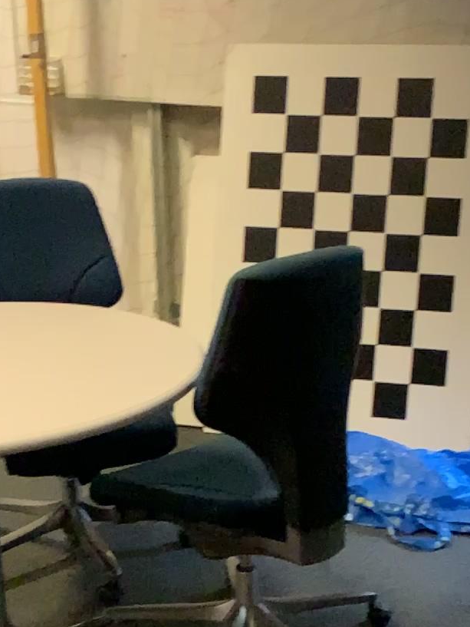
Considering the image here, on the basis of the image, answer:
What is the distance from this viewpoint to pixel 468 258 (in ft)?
12.9

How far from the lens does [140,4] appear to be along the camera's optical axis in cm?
435

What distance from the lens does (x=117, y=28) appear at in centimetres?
441

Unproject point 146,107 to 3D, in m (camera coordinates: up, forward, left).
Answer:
(0.71, 4.45, 0.31)

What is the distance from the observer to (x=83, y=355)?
254cm

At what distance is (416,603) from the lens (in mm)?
2975

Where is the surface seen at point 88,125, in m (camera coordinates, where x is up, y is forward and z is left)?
(0.67, 4.57, 0.52)

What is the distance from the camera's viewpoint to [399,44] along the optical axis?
4.00m

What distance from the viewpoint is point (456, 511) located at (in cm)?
337

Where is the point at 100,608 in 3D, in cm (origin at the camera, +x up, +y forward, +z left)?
(-71, 289, 32)

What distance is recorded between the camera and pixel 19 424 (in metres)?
2.12

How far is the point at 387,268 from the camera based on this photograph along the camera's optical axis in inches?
156
